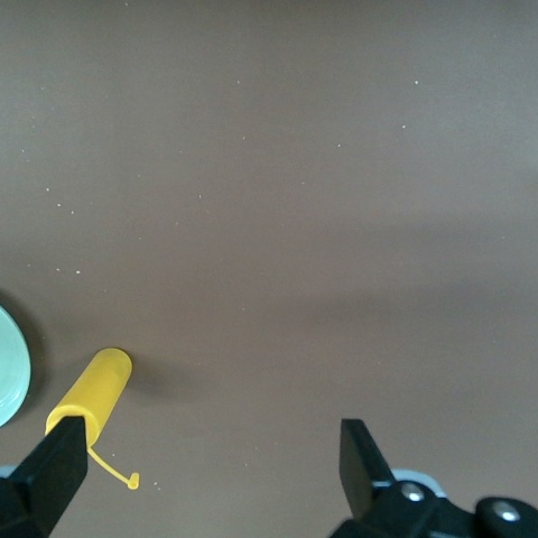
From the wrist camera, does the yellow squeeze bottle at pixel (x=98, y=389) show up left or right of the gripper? Left, I think.
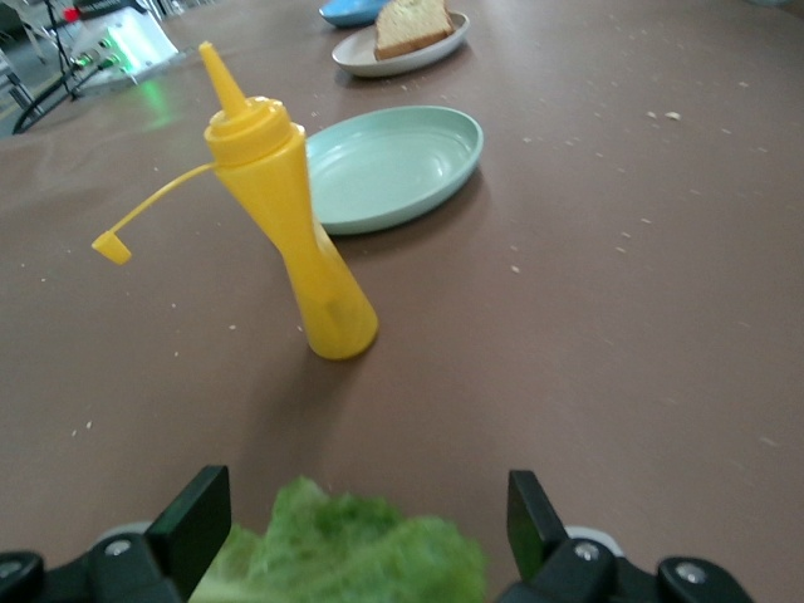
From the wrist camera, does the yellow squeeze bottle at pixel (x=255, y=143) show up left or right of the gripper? Left, I think.
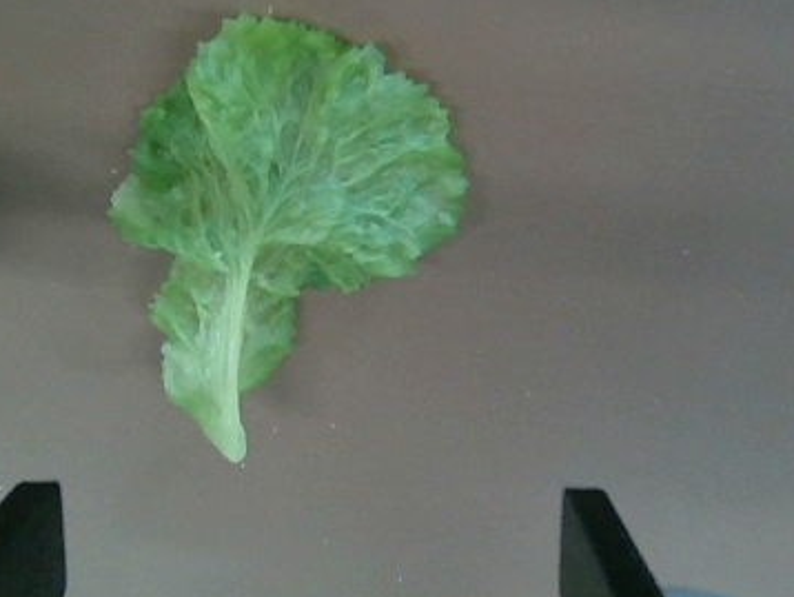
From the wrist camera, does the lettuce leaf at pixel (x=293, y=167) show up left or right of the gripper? Left, I think.
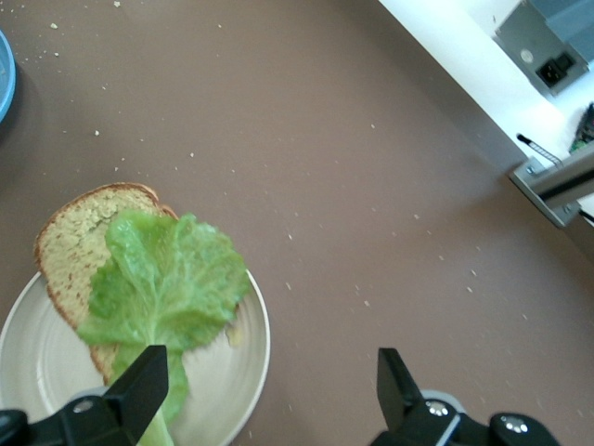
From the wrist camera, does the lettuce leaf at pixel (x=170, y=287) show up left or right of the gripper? Left, I think.
